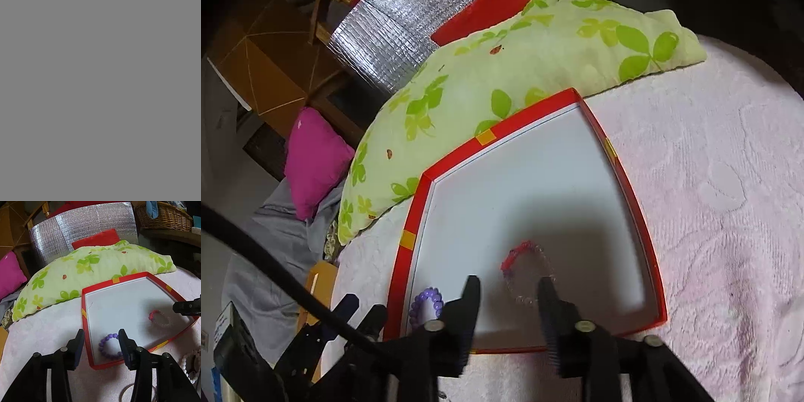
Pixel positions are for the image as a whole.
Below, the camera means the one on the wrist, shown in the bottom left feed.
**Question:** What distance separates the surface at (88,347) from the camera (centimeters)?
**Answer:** 15.9 centimeters

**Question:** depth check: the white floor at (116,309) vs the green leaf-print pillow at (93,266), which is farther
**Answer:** The green leaf-print pillow

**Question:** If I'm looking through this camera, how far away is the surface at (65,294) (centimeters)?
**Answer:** 33.3 centimeters

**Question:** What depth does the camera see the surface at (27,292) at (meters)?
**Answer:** 0.351 meters

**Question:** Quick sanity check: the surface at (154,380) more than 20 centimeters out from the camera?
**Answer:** No

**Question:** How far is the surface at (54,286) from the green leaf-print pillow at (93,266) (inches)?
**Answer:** 6.6 inches

